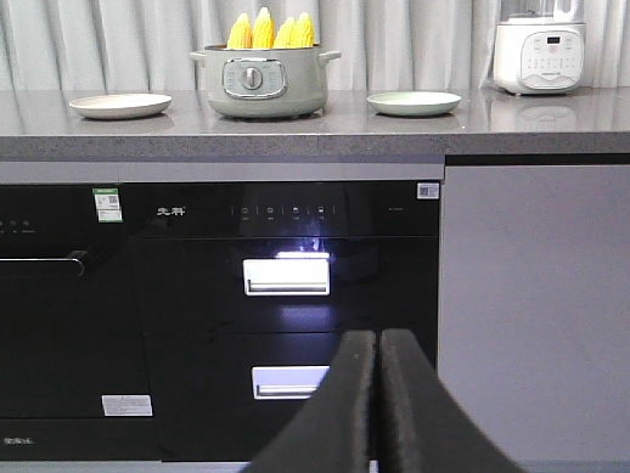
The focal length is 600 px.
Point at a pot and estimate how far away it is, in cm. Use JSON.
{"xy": [251, 82], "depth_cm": 112.2}
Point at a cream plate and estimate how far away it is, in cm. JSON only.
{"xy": [124, 106], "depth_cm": 118.9}
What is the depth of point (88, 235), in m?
1.142
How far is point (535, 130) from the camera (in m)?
1.075
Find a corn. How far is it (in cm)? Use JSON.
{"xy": [240, 39], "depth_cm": 125.8}
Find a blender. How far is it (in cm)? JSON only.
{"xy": [540, 33], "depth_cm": 141.0}
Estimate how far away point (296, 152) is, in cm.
107.3
